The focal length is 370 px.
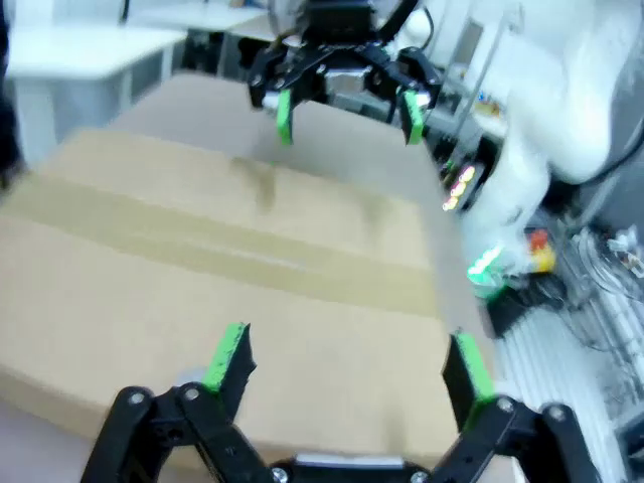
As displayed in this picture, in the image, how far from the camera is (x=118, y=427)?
0.248ft

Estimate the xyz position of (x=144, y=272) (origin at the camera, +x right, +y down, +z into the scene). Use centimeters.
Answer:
(-10.8, 1.5, 20.4)

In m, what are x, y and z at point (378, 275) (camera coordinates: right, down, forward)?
(0.042, 0.021, 0.265)

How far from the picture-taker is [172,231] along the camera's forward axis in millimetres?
235

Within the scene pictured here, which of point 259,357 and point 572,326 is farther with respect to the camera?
point 572,326

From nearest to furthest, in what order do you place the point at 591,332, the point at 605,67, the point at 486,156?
the point at 605,67, the point at 591,332, the point at 486,156

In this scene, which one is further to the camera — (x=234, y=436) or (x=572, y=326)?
(x=572, y=326)

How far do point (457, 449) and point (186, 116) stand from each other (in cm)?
63.5

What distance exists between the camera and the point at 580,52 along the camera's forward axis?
0.441 m

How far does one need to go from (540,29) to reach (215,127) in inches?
115.51

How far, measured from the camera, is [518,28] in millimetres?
2064

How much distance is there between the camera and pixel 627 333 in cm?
60.8

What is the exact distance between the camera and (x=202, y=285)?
21.2cm

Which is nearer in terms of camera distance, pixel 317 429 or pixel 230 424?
pixel 230 424

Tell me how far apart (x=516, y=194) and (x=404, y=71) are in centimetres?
41.9

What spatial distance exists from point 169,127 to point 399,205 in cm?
40.8

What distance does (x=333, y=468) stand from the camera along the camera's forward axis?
7.5 centimetres

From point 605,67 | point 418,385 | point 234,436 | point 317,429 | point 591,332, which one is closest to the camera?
point 234,436

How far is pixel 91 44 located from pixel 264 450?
3.941 ft

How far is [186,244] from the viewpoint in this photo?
231 mm

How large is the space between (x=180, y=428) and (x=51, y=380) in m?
0.106

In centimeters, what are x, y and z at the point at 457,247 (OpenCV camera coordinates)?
(20.2, 0.0, 52.0)

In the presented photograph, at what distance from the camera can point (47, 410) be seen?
16.0 centimetres
